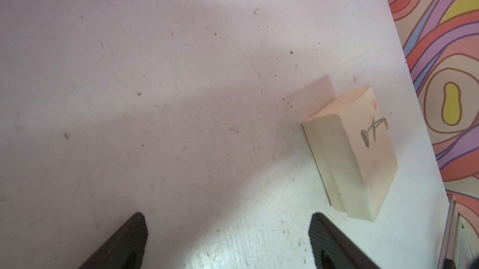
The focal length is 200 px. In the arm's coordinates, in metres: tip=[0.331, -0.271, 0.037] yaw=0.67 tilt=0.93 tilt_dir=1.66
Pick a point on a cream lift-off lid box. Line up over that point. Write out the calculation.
Cream lift-off lid box: pixel (347, 136)
Where the gripper would land: (198, 216)
Error right in the picture: about 0.113 m
Error up in the picture: about 0.048 m
Picture right, in the arm's axes = (cos(yaw), sin(yaw)) = (cos(0.67), sin(0.67)) = (0.784, 0.621)
Picture up, in the arm's axes = (-sin(yaw), cos(yaw)) = (-0.621, 0.784)
Move = error right * picture right + error up * picture up = 0.113 * (0.784, 0.621) + 0.048 * (-0.621, 0.784) = (0.059, 0.108) m
New position = tip + move = (0.331, -0.271) + (0.059, 0.108) = (0.390, -0.163) m
Length of the move = sqrt(0.059^2 + 0.108^2) = 0.123 m
Already lined up (within 0.02 m)? 0.123 >= 0.02, so no
